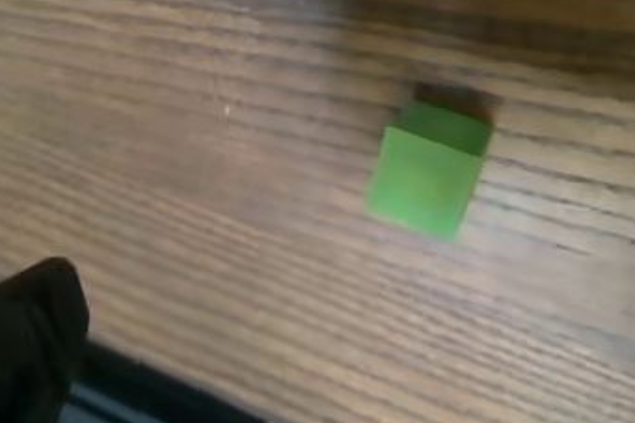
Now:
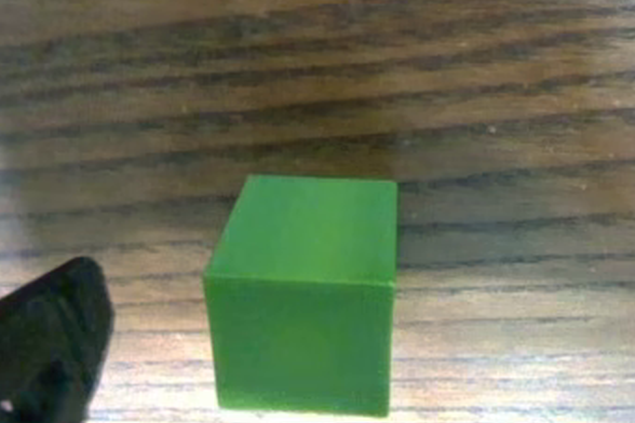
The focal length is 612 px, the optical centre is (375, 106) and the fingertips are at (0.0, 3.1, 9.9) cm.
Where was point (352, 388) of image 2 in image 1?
[442, 214]
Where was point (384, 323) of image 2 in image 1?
[469, 187]
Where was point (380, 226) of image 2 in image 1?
[480, 138]
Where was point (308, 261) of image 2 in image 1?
[440, 137]
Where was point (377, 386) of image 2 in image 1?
[455, 219]
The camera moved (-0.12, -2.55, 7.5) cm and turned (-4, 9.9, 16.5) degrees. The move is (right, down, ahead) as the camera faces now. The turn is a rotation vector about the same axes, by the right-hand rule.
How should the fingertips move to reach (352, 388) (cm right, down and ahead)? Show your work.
In image 1: (442, 214)
Lens distortion: small
With the camera's turn undone = (442, 214) rotated by (4, -9.9, -16.5) degrees = (359, 162)
Shift in y = 162 - 388 = -226 px
Pixels from centre = 162 - 106 = 56 px
Depth = (focal length × move down - pixels from centre × move ahead) / shift = (612 × (-2.55) - 56 × 7.5) / (-226) = (-1560.6 - 420) / (-226) = -1980.6 / (-226) = 8.8 cm
Right of the camera = (x - centre x) × depth / focal length = (352 - 375) × 8.8 / 612 = -0.3 cm
Down from the camera = (y - centre y) × depth / focal length = (388 - 106) × 8.8 / 612 = 4.1 cm
Offset = (right, down, depth) - fingertips = (-0.3, 4.1, 8.8) - (0.0, 3.1, 9.9) = (-0.3, 1.0, -1.1) cm
Between the fingers? yes
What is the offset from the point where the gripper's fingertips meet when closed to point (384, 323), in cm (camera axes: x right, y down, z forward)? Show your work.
In image 1: (469, 187)
Lens distortion: small
With the camera's turn undone = (469, 187) rotated by (4, -9.9, -16.5) degrees = (376, 129)
Shift in y = 129 - 323 = -194 px
Pixels from centre = 129 - 106 = 23 px
Depth = (focal length × move down - pixels from centre × move ahead) / shift = (612 × (-2.55) - 23 × 7.5) / (-194) = (-1560.6 - 172.5) / (-194) = -1733.1 / (-194) = 8.9 cm
Right of the camera = (x - centre x) × depth / focal length = (384 - 375) × 8.9 / 612 = 0.1 cm
Down from the camera = (y - centre y) × depth / focal length = (323 - 106) × 8.9 / 612 = 3.2 cm
Offset = (right, down, depth) - fingertips = (0.1, 3.2, 8.9) - (0.0, 3.1, 9.9) = (0.1, 0.1, -1.0) cm
Between the fingers? yes
